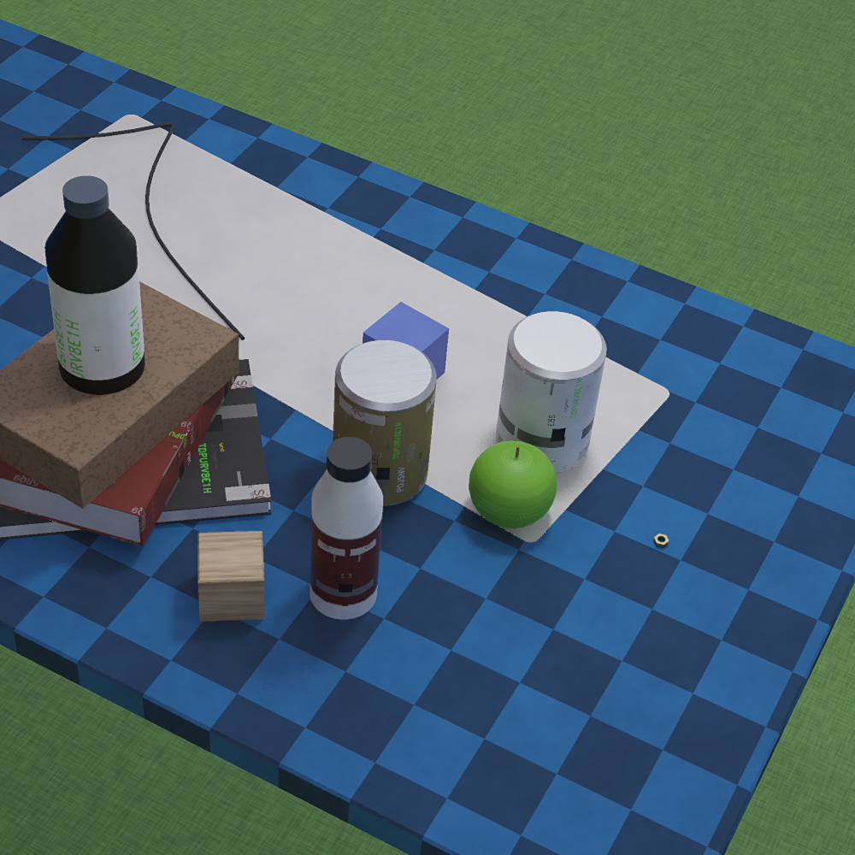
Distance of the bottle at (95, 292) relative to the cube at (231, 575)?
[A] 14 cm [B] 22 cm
B
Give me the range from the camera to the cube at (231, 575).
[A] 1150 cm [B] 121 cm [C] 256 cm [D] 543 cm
B
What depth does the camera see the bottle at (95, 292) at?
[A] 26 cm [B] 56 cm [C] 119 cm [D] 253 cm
C
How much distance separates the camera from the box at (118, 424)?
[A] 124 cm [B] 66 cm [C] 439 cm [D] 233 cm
A
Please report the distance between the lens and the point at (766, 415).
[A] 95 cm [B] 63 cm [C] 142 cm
C
